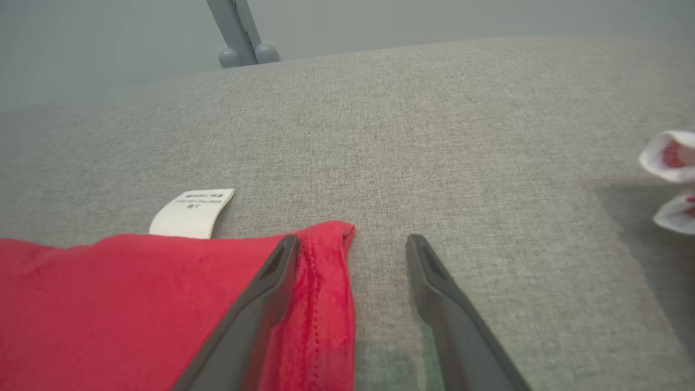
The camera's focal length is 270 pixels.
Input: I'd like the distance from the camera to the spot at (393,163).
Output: The depth is 12.8 cm.
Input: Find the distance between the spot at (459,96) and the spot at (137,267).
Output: Best guess: 17.9 cm.
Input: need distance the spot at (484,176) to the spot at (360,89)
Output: 9.4 cm or so.
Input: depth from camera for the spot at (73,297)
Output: It's 9.7 cm away.
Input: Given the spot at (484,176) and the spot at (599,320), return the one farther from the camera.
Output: The spot at (484,176) sits farther back.
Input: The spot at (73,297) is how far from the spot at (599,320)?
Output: About 18.7 cm.
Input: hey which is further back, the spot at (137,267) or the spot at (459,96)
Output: I think the spot at (459,96).
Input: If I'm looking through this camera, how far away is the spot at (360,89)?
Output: Depth: 16.7 cm.
